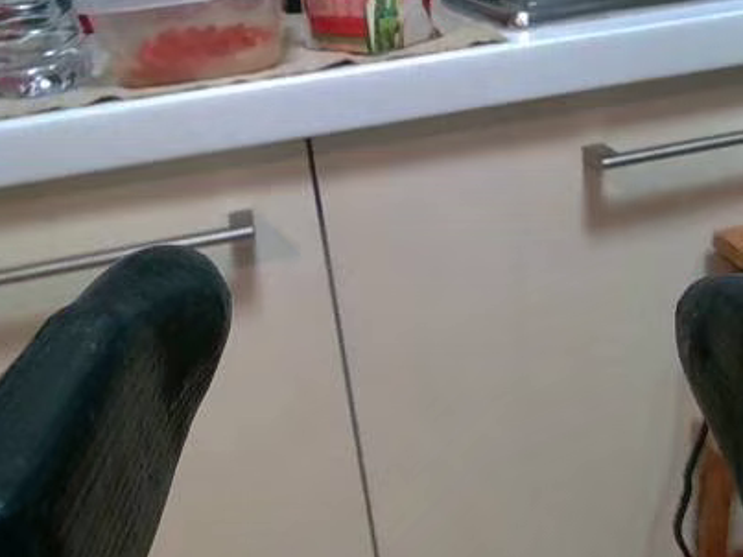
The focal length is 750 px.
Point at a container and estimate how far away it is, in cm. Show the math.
Position in the image: (194, 23)
Opposite edges: (95, 38), (283, 11)
Size in the image = √((283 - 95)² + (38 - 11)²) = 190 px
Physical size ≈ 11.2 cm
Depth = focal length × physical size / size in the image = 750 × 11.2 / 190 = 44.2 cm
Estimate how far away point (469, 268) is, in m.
0.532
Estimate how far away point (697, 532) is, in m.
0.678
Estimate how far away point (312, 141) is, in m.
0.472
